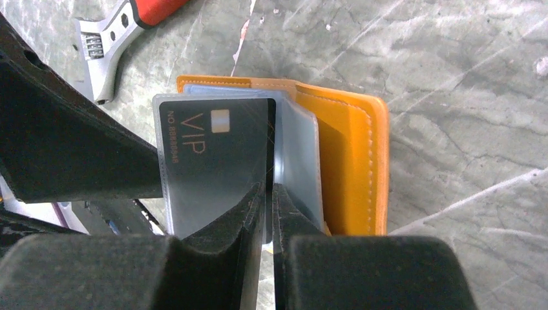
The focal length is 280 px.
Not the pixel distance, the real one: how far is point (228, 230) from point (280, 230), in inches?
0.6

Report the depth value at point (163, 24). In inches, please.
7.1

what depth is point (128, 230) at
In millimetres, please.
289

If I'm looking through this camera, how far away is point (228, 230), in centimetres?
8.3

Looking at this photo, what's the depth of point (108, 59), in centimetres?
21.1

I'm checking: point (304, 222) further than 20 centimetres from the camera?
No

